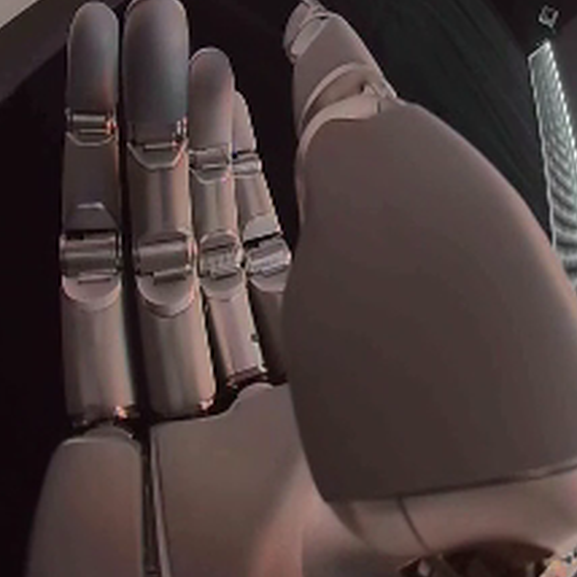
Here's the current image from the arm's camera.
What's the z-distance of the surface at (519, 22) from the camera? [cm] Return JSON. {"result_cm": 227.4}
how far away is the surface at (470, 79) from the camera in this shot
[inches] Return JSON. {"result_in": 63.3}
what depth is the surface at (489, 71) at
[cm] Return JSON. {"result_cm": 179.6}
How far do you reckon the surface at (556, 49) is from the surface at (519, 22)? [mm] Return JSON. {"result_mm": 385}
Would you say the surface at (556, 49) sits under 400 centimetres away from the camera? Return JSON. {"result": true}
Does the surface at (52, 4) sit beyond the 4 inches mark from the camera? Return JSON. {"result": true}
